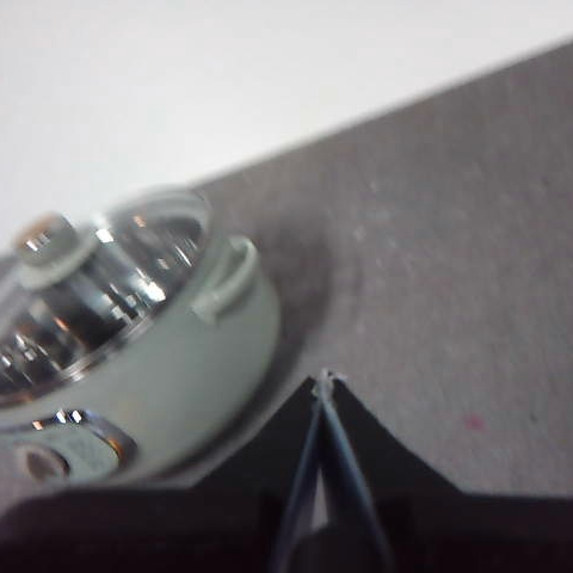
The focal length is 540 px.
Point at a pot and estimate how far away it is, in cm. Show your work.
Position in the image: (140, 359)
Endpoints: (2, 443), (228, 235)
Size in the image = √((228 - 2)² + (443 - 235)²) = 307 px
True size ≈ 21.6 cm
Depth = focal length × true size / size in the image = 540 × 21.6 / 307 = 38.0 cm
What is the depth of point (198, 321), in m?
0.384
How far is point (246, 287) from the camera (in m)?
0.414
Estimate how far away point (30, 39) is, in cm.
71.2
